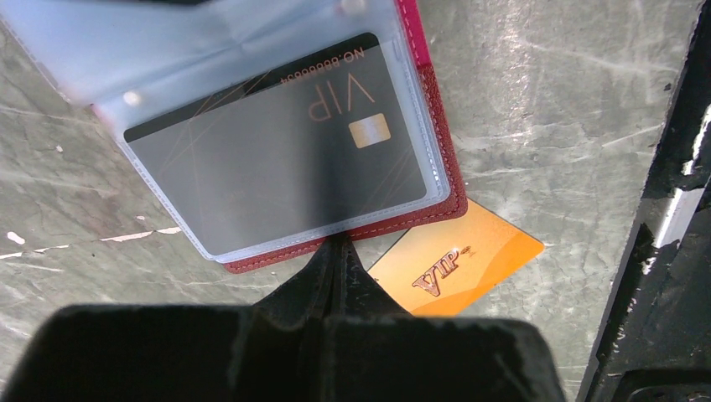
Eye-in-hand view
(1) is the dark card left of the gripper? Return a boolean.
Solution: true
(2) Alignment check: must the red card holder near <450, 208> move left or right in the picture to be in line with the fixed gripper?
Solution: left
